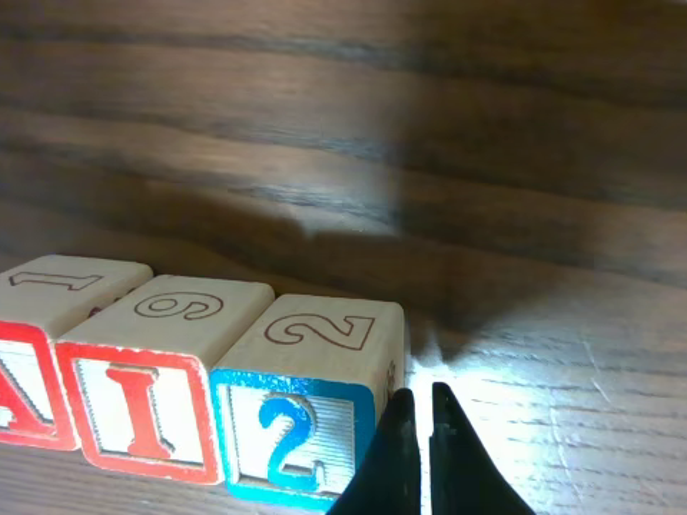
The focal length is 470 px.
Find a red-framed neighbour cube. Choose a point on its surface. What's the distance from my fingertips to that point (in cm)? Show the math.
Where the fingertips would meet: pixel (405, 425), depth ≈ 9.5 cm
Red-framed neighbour cube: pixel (139, 355), depth ≈ 8.1 cm
Forward = object depth − fingertip depth = 8.1 − 9.5 = -1.4 cm
Right of the fingertips ≈ -4.7 cm
Down from the fingertips ≈ -1.7 cm
Straight-line distance = √(forward² + right² + down²) = √((-1.4)² + (-4.7)² + (-1.7)²) = 5.2 cm
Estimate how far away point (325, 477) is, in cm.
8.4
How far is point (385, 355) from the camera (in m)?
0.086
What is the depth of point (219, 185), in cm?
10.0
